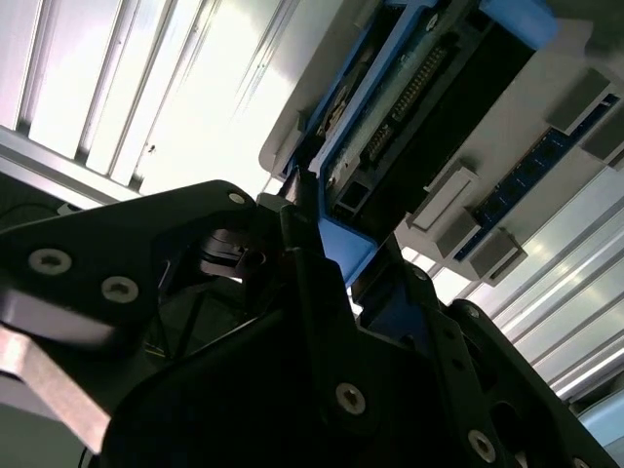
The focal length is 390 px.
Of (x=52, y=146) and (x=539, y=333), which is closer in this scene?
(x=52, y=146)

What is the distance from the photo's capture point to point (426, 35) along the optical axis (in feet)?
0.352

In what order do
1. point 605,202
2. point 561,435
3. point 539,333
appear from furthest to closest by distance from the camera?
1. point 539,333
2. point 605,202
3. point 561,435

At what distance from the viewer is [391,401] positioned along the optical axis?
0.075 meters

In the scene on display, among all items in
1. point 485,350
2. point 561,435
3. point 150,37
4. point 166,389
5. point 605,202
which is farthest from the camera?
point 605,202

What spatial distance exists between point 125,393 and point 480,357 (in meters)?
0.088

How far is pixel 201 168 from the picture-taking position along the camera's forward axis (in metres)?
0.278

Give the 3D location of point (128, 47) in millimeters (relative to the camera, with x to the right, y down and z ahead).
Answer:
(-112, -114, 235)

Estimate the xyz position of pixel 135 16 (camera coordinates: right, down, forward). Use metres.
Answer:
(-0.104, -0.128, 0.226)

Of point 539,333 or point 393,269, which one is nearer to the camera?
point 393,269

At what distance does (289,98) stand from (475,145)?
0.127m

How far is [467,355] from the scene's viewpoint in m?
0.089

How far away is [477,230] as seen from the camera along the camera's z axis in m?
0.266

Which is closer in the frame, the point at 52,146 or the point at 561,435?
the point at 561,435

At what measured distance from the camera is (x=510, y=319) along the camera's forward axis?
35.1cm

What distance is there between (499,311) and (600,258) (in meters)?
0.090

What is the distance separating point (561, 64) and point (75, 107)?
0.309 meters

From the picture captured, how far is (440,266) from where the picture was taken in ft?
1.054

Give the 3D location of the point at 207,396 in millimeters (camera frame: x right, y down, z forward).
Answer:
(-16, 26, 61)

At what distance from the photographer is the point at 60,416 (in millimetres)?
61

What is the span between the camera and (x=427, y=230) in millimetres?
282
